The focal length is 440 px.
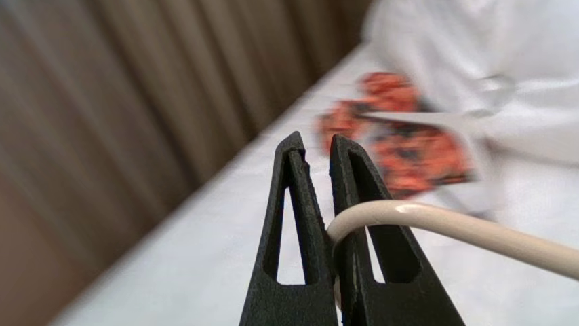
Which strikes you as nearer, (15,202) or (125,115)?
(15,202)

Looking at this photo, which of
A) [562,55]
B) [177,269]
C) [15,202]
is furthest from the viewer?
[15,202]

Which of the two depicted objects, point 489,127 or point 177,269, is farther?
point 177,269

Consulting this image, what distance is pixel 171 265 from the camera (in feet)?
3.029

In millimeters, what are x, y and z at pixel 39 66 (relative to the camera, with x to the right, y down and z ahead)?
(-776, -299, 1327)

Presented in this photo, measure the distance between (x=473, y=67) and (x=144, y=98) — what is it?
3.951ft

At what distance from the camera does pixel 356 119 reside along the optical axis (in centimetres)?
100.6

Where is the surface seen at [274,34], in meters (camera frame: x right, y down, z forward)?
(-0.065, -0.540, 1.825)

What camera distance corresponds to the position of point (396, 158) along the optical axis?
2.930 ft

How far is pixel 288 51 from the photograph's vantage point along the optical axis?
187.2 centimetres

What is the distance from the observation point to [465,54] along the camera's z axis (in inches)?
33.32

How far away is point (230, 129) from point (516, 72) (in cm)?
118.3

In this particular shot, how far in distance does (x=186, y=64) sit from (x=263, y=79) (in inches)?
12.94

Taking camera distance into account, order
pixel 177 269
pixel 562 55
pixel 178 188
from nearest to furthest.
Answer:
1. pixel 562 55
2. pixel 177 269
3. pixel 178 188

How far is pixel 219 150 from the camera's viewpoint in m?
1.746

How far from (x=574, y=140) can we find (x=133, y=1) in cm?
128.5

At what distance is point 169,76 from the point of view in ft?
5.036

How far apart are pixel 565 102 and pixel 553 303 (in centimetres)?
32.5

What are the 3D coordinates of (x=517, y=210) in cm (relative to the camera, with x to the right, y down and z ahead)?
(38.9, 8.2, 73.6)

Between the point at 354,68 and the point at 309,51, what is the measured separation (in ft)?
2.353

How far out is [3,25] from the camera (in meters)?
1.234

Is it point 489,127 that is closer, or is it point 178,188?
point 489,127

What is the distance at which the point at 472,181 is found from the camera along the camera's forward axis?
81.0 centimetres
